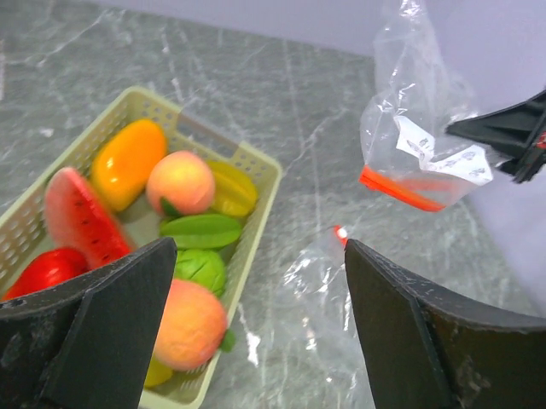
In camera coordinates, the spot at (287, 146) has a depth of 57.3 cm.
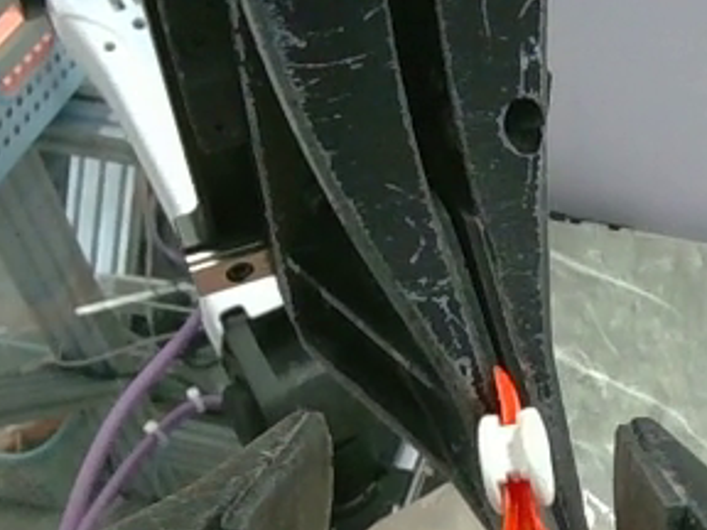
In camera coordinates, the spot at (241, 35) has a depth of 15.7 cm.
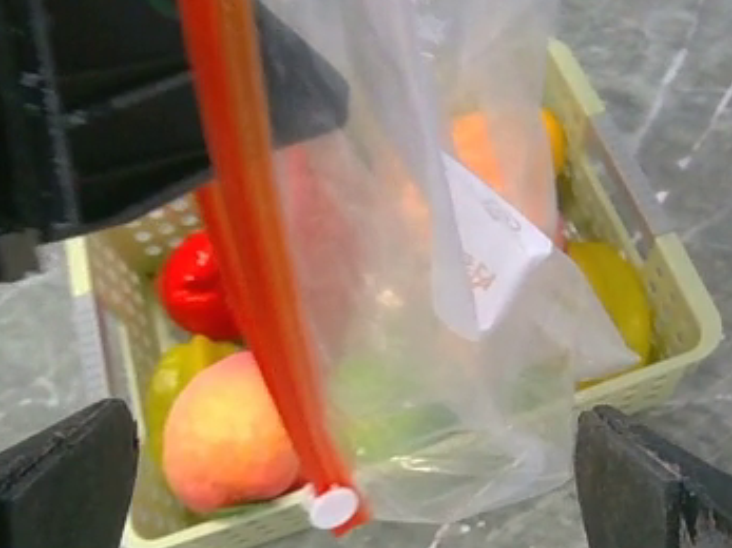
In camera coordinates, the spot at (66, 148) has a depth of 14.9 cm.
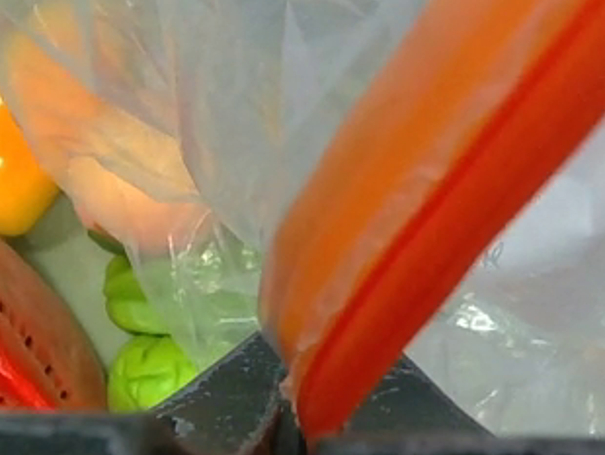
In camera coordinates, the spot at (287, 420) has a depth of 8.0 cm.
